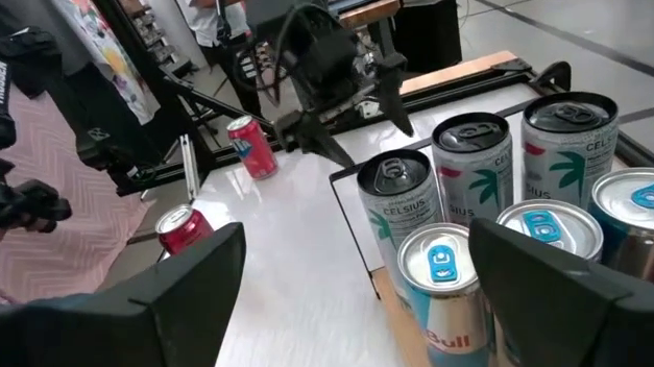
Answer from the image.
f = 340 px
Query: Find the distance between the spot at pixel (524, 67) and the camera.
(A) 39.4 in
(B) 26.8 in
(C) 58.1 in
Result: B
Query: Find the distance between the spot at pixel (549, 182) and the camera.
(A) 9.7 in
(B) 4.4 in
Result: A
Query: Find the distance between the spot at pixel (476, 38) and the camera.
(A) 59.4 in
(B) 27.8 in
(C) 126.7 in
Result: C
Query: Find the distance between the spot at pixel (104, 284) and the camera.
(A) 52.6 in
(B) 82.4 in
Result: B
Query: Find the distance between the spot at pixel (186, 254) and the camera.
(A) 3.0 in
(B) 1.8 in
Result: A
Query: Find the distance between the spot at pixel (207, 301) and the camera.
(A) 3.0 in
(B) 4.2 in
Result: A
